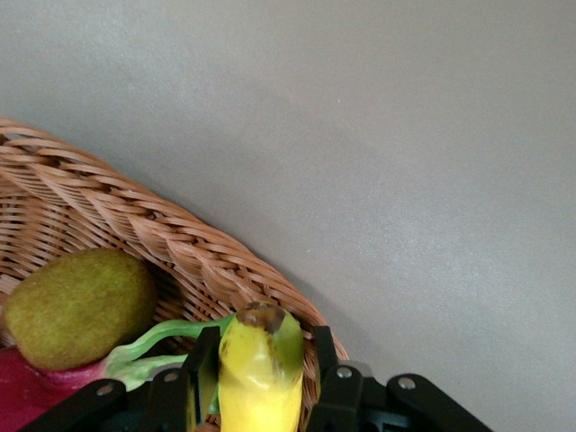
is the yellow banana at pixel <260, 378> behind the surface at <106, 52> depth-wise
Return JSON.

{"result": false}

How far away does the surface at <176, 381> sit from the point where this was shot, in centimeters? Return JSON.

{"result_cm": 11.2}

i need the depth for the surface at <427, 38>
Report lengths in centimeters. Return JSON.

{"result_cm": 21.6}

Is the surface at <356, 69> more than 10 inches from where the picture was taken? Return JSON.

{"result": false}

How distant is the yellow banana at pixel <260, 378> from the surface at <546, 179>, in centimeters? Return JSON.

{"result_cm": 21.4}

